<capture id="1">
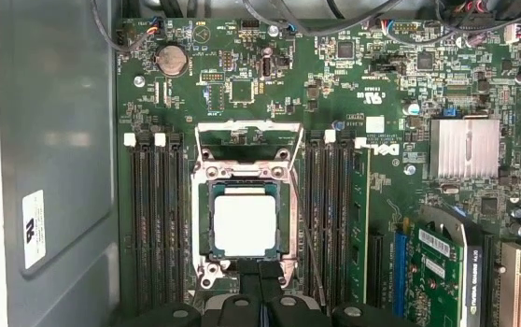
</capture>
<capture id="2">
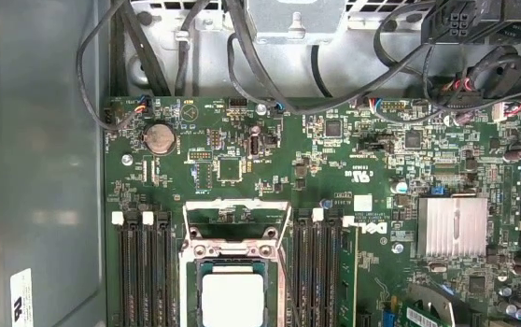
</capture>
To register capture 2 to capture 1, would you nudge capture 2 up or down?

up

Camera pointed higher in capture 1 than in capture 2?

no

